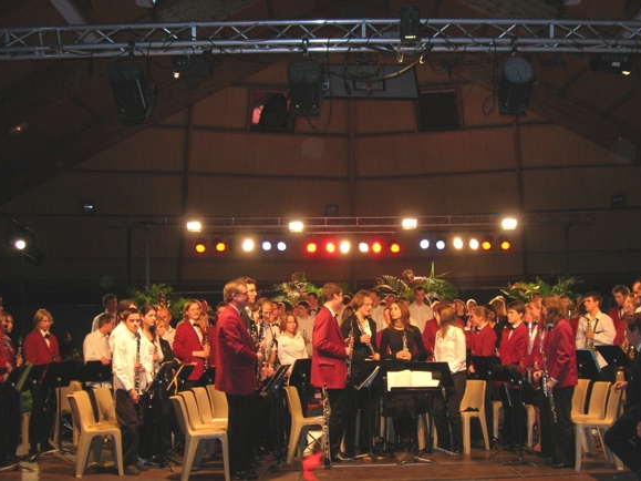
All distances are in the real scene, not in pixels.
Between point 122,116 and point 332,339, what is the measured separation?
12.6 feet

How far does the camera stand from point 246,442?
888 centimetres

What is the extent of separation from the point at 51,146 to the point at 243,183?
193 inches

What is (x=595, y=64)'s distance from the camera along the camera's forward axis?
1059cm

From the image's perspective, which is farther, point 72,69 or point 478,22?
point 72,69

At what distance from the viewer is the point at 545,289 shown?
16.1 meters

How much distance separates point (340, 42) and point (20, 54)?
395cm

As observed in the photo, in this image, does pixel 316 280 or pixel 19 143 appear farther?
pixel 316 280

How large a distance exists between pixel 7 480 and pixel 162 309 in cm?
379

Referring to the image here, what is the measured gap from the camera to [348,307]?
1172cm

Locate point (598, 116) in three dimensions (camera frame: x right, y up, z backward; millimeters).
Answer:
(5351, 2377, -16283)

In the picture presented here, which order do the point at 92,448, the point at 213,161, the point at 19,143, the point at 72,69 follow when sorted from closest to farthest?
1. the point at 92,448
2. the point at 72,69
3. the point at 19,143
4. the point at 213,161

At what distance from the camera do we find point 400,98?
53.4ft

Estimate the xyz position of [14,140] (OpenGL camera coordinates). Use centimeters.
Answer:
(-565, 185, -1560)

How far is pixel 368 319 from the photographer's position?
37.1ft

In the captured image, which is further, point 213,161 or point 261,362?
point 213,161

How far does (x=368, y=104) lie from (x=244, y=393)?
1246 centimetres

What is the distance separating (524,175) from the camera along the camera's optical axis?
64.8ft

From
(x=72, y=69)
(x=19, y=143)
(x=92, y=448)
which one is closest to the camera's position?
(x=92, y=448)

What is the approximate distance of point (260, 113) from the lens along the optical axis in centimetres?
1995

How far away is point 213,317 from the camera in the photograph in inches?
528

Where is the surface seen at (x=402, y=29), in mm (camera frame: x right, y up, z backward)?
(947, 2438, -9769)

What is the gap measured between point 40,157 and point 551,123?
11.2 m
